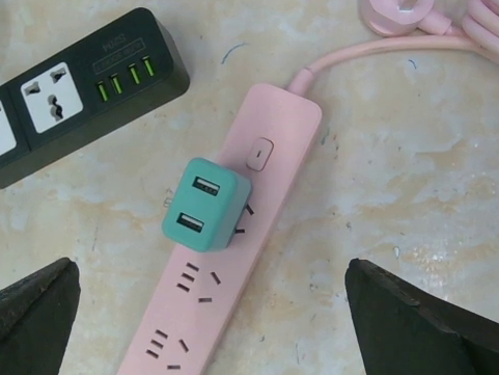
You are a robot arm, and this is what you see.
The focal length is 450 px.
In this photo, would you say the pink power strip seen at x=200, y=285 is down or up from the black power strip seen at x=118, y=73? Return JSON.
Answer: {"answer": "down"}
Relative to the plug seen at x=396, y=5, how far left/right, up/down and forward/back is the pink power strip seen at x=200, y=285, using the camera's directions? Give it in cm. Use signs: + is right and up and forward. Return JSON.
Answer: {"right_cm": -10.8, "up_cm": -15.3, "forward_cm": 0.4}
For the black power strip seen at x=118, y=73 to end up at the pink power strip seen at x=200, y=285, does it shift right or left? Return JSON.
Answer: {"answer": "right"}
